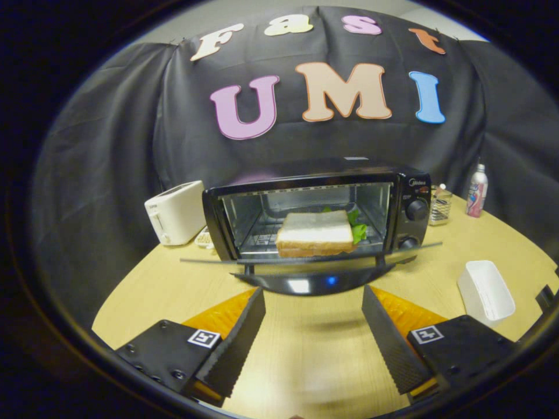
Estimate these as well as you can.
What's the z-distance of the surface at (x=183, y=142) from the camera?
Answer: 30 inches
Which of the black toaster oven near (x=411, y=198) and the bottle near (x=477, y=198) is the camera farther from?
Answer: the bottle
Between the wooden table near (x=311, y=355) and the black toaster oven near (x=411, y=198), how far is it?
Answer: 12 inches
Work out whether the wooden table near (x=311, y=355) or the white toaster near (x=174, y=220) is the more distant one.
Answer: the white toaster
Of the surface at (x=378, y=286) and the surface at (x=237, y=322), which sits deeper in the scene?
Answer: the surface at (x=378, y=286)
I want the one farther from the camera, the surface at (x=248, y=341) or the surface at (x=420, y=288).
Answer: the surface at (x=420, y=288)
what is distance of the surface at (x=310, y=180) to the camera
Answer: 10 inches
